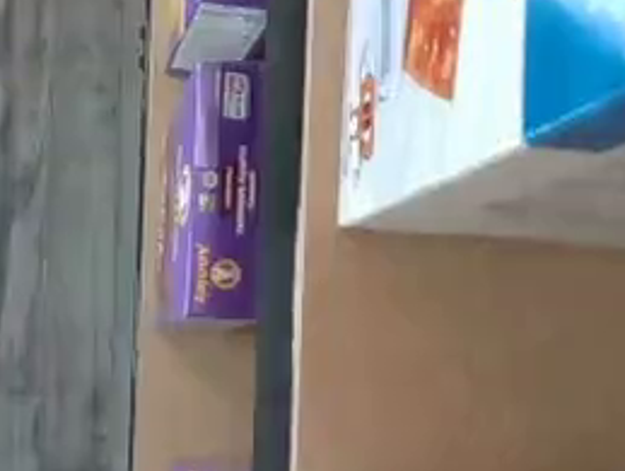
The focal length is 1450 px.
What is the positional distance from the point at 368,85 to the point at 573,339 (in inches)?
3.18

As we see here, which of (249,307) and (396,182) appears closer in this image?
(396,182)

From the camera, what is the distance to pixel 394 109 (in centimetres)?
27.6

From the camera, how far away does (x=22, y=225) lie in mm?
1032

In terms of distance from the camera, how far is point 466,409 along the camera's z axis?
329 millimetres

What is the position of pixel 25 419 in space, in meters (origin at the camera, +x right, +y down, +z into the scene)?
(-0.200, 0.128, 1.020)

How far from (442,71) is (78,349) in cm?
81.9

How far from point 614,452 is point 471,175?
12.9cm

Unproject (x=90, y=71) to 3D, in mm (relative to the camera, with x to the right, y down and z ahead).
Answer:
(-159, -117, 1051)

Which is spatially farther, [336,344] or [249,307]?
[249,307]

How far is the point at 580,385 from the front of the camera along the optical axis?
333mm

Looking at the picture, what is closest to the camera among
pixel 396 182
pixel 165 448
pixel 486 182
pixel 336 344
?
pixel 486 182

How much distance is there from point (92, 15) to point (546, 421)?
780 mm

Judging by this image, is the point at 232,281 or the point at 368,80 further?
the point at 232,281

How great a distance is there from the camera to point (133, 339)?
3.401 ft

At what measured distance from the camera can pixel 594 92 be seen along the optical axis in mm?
171

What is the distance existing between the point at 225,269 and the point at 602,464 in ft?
1.509

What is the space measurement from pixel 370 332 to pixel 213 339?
0.663m

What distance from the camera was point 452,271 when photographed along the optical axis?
330mm

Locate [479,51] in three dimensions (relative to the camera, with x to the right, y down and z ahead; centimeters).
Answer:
(2.5, -2.8, 22.0)

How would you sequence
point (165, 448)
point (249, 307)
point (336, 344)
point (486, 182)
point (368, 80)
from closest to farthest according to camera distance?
point (486, 182), point (368, 80), point (336, 344), point (249, 307), point (165, 448)

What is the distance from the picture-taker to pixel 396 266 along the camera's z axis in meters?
0.328

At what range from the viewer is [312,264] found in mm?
325
